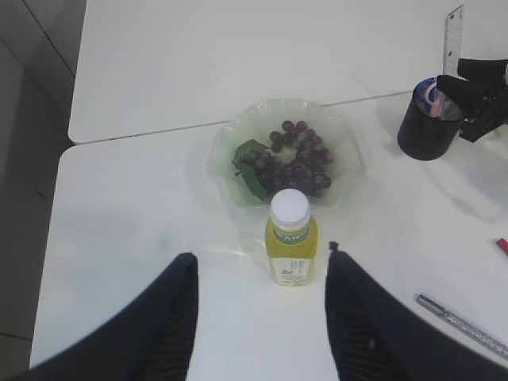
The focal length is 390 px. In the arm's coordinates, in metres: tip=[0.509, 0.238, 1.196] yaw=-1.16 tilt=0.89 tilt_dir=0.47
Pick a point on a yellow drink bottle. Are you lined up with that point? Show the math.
Yellow drink bottle: at (290, 239)
Spot straight below the gripper: (282, 376)
Error right in the image ≈ 0.014 m
Error up in the image ≈ 0.119 m
Image right, in the arm's axes = (cos(yaw), sin(yaw)) = (cos(-1.16), sin(-1.16)) = (0.399, -0.917)
Image up, in the arm's axes = (-sin(yaw), cos(yaw)) = (0.917, 0.399)
Move = error right · image right + error up · image up = 0.014 · (0.399, -0.917) + 0.119 · (0.917, 0.399) = (0.115, 0.035) m
New position = tip + move = (0.509, 0.238) + (0.115, 0.035) = (0.624, 0.273) m
Distance to move = √(0.115² + 0.035²) = 0.120 m
Lined up (within 0.02 m)? 0.120 ≥ 0.02, so no
